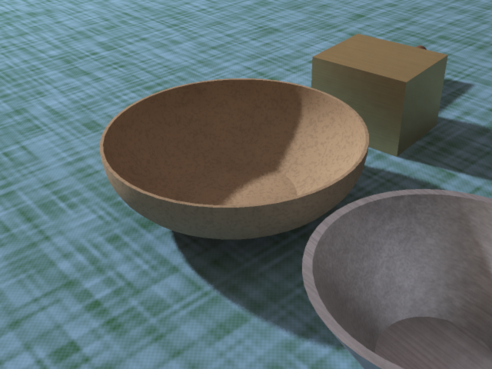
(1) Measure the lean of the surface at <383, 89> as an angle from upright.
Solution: 0°
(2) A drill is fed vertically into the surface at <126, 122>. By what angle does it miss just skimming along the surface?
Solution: 8°
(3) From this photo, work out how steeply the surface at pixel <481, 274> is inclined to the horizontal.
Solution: 60°
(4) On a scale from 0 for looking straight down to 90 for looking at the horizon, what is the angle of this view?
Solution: 57°
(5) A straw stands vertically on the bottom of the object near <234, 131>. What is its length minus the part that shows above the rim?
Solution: 3.8 cm
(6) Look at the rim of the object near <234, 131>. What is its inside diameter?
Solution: 13.1 cm
